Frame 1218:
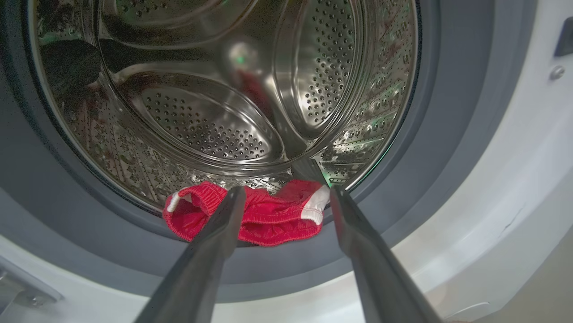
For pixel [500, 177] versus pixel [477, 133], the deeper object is pixel [500, 177].
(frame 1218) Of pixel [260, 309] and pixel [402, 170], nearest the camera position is pixel [402, 170].
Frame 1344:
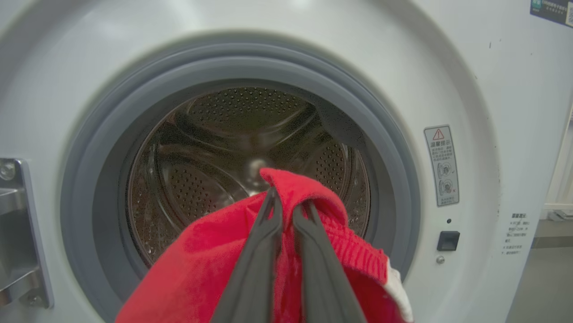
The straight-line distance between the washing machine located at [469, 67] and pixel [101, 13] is twenty-nine centimetres.
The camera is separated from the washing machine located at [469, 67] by seventeen centimetres.
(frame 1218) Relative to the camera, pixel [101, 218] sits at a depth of eighteen centimetres.
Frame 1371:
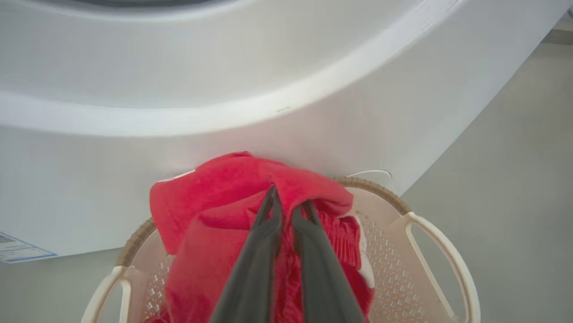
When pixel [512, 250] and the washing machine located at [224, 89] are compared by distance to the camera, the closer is the washing machine located at [224, 89].
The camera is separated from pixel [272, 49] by fifteen centimetres.
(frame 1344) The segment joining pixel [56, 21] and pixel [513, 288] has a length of forty-seven centimetres.
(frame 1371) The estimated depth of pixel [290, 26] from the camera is fourteen centimetres.
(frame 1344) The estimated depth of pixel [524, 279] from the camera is twenty centimetres.
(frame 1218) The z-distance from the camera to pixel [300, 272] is twenty centimetres.
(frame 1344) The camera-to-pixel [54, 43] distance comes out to fifteen centimetres.
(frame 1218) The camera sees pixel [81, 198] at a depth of seventeen centimetres.
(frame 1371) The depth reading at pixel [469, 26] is fifteen centimetres.
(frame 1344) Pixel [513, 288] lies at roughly twenty centimetres from the camera.
